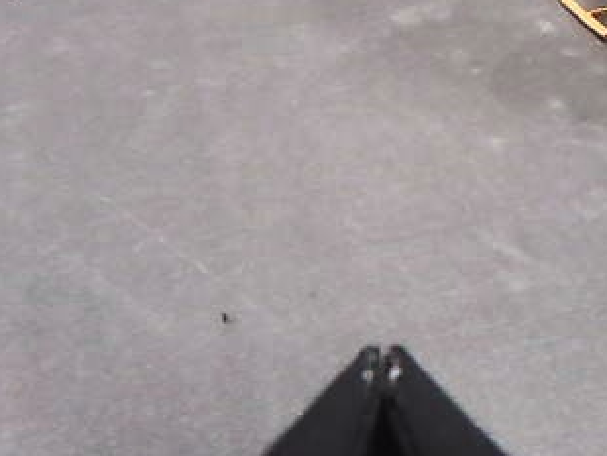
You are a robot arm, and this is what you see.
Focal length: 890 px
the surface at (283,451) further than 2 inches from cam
Yes.
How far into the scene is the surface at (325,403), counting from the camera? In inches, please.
4.3 inches.
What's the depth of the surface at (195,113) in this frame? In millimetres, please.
365 millimetres.
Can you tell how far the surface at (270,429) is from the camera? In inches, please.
9.7 inches.
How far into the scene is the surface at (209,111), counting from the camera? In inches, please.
14.4 inches.
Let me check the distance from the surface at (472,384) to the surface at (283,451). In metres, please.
0.167 metres.
